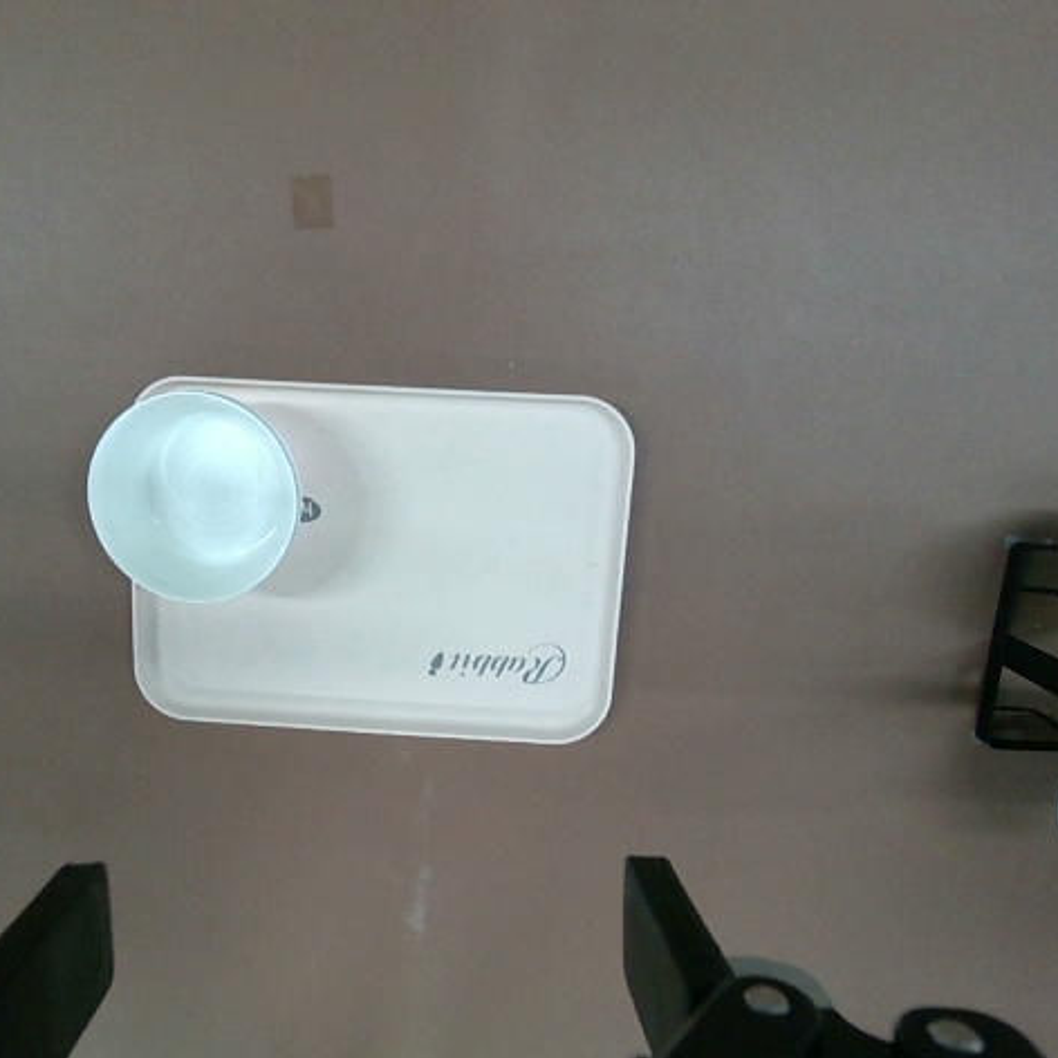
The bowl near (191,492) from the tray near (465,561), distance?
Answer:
17.3 centimetres
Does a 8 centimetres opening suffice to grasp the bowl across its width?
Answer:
No
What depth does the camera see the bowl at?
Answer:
52.9 centimetres
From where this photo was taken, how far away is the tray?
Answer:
54.5 centimetres
